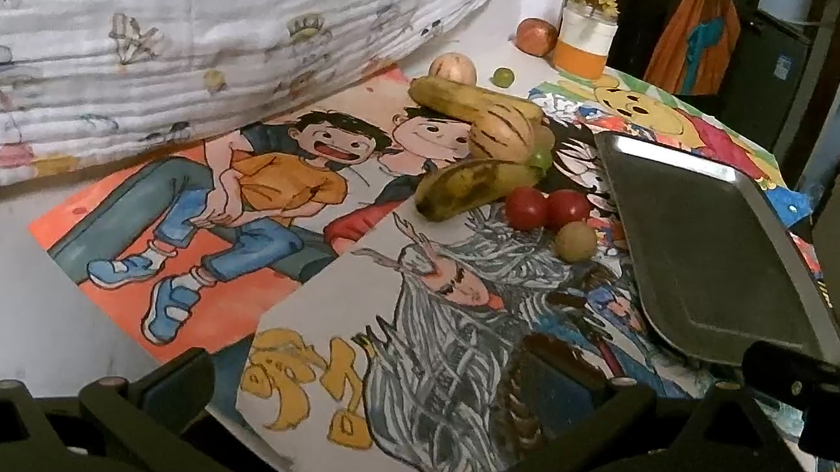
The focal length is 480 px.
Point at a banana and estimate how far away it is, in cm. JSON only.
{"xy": [453, 189], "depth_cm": 28.5}
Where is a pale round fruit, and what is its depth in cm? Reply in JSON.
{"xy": [457, 67], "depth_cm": 44.3}
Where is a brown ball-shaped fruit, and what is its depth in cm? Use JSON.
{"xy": [576, 239], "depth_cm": 27.3}
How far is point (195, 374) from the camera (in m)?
0.118
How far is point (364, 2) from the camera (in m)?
0.350
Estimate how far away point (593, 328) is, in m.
0.231
